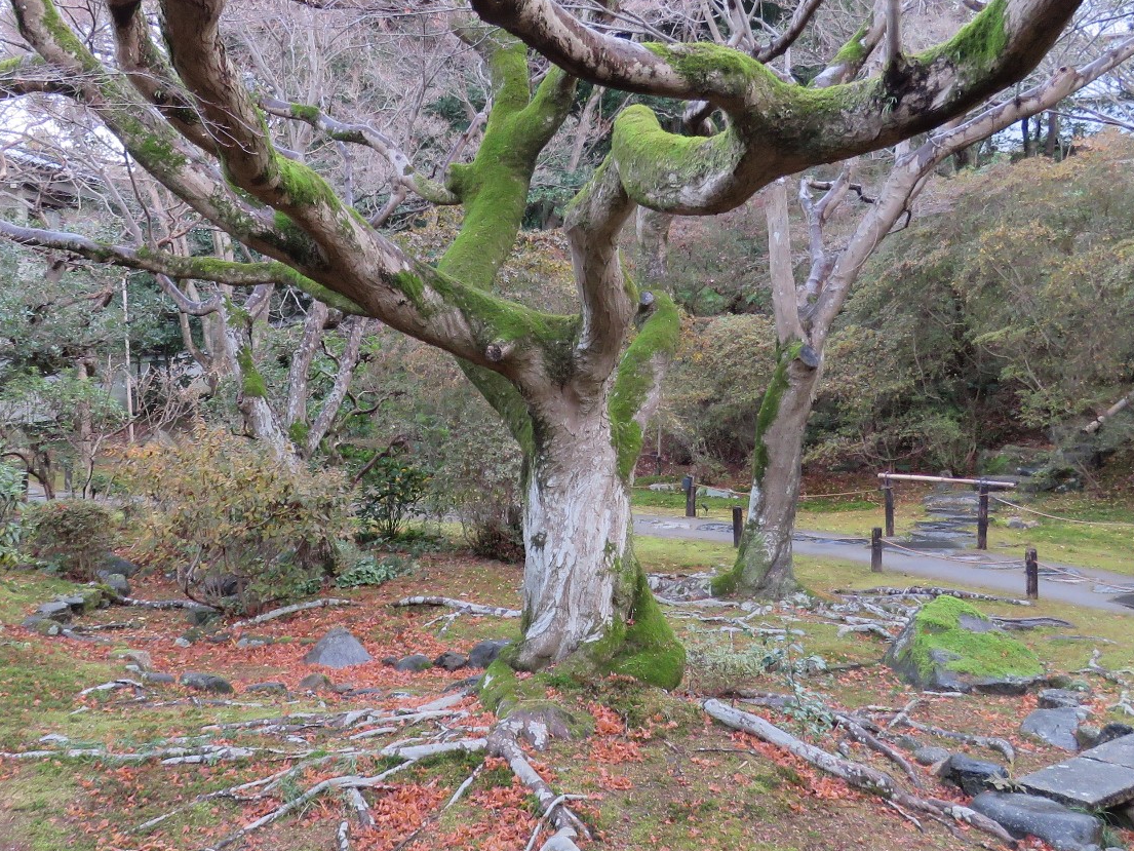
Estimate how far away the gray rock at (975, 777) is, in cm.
544.1
